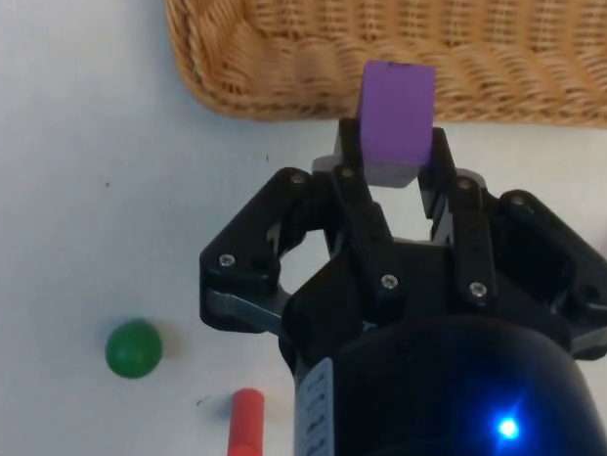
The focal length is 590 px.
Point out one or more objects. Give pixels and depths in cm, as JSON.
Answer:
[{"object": "block", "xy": [396, 122], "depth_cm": 20.9}]

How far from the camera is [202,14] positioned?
30.1 cm

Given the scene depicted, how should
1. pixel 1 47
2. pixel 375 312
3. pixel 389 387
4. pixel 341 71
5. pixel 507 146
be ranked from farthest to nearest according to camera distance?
1. pixel 507 146
2. pixel 1 47
3. pixel 341 71
4. pixel 375 312
5. pixel 389 387

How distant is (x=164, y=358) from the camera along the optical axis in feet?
1.641

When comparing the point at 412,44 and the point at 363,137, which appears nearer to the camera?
the point at 363,137

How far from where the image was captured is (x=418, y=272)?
0.148 m

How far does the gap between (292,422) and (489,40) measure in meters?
0.367

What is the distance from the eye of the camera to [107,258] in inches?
17.54

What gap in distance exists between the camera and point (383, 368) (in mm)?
114

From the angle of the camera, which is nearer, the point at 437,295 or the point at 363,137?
the point at 437,295

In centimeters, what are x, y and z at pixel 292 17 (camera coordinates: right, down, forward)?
(-0.6, -12.0, 34.2)

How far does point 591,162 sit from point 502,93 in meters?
0.126

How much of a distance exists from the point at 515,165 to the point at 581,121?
85 millimetres

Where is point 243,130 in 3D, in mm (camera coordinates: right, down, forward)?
(-39, -64, 394)

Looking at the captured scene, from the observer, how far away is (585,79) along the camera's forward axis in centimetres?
34.1

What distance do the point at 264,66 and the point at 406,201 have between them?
0.148 m

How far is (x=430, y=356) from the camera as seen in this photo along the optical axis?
113mm

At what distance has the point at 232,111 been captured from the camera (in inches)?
12.47
